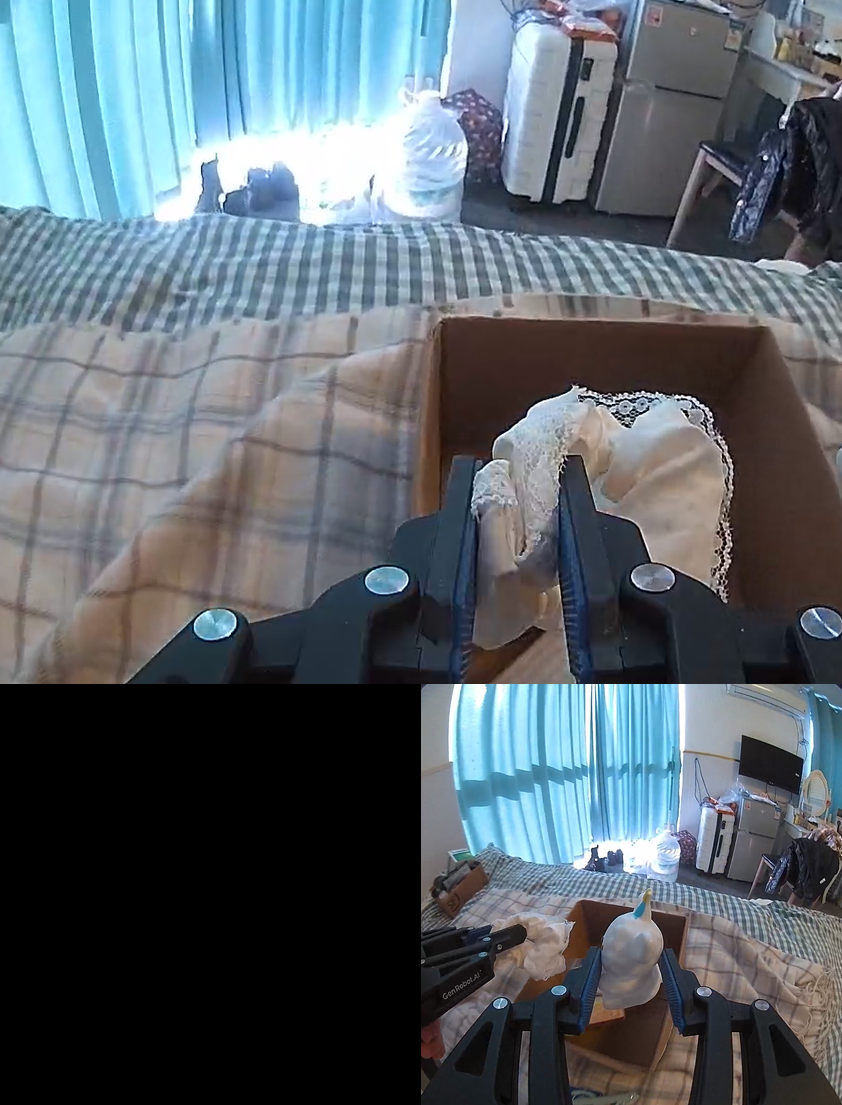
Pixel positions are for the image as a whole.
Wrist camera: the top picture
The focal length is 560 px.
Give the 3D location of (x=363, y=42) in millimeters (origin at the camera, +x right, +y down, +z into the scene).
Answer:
(-254, -1115, 1898)

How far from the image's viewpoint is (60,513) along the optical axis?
27.4 cm

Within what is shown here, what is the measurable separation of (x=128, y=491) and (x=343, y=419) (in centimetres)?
14.3

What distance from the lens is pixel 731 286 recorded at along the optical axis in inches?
17.46

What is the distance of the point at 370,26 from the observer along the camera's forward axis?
6.085ft

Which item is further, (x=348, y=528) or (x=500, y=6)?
(x=500, y=6)

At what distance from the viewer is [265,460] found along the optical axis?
0.997ft

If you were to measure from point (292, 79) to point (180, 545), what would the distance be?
206.6 centimetres

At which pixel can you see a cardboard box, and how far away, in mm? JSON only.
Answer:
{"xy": [789, 428], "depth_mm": 235}

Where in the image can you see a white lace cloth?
(625, 482)

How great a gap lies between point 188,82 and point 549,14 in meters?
1.282

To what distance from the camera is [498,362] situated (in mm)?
286

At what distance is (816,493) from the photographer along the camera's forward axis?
208 mm

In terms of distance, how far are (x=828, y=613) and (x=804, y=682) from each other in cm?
1.3

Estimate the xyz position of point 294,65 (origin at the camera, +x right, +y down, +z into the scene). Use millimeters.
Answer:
(-518, -1041, 1923)

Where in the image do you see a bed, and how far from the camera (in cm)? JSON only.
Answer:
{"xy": [79, 436], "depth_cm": 31.8}

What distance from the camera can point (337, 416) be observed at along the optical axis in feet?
1.087

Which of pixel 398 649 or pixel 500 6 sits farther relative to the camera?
pixel 500 6

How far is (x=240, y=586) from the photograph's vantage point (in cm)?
26.1

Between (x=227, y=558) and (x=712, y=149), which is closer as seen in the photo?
(x=227, y=558)
